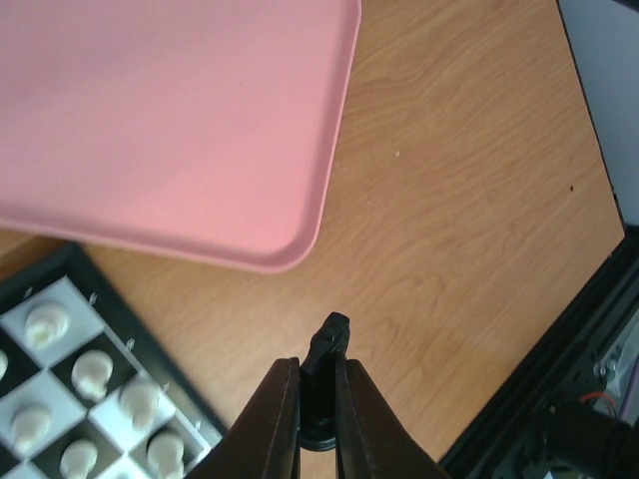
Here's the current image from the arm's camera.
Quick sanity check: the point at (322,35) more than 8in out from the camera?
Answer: yes
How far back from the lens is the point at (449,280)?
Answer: 34.5cm
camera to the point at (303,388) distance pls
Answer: 9.2cm
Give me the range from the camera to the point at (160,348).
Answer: 22.0cm
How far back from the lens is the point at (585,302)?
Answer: 44.9cm
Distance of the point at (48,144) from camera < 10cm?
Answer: no
